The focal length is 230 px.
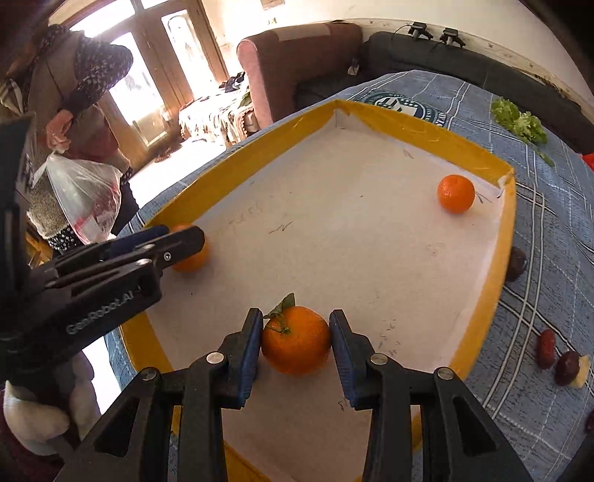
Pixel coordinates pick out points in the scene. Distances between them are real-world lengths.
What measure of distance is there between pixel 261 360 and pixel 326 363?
0.129 ft

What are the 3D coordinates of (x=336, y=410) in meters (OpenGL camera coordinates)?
(0.025, -0.088, -0.106)

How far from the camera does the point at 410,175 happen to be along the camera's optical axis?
0.633 ft

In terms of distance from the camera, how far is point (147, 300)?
0.261 feet

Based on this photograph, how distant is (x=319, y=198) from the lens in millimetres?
195

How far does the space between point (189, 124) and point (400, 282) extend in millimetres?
2532

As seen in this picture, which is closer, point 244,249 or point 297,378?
point 297,378

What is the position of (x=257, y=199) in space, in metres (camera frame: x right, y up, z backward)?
(-0.034, 0.052, -0.207)

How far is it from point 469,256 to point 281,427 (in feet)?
0.580

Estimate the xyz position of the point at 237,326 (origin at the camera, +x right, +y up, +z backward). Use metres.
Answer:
(-0.038, -0.048, -0.145)

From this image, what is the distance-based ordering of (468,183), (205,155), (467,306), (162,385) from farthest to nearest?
(205,155), (468,183), (467,306), (162,385)

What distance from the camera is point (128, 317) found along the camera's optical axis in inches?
2.81

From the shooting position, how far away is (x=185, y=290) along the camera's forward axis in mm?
168

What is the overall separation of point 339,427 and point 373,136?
0.285 meters

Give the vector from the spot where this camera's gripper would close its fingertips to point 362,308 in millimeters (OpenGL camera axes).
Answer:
(43, 3, -8)

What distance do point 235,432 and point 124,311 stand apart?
0.321 ft

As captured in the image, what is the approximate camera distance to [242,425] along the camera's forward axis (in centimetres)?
10.7

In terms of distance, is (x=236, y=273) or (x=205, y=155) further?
(x=205, y=155)

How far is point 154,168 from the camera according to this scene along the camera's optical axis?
2082 mm

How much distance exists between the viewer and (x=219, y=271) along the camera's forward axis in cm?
17.2

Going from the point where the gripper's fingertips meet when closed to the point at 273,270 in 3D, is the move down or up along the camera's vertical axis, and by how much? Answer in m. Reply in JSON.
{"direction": "up", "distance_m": 0.026}

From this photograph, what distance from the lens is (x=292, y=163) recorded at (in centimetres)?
22.6

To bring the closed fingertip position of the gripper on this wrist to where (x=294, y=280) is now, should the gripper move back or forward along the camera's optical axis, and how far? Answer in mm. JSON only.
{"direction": "forward", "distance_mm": 28}

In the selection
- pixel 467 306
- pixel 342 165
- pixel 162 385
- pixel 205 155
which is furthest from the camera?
pixel 205 155

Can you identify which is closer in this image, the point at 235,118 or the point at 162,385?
the point at 162,385

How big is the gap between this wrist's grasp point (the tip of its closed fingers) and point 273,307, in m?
0.025

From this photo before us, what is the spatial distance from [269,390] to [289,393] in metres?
0.012
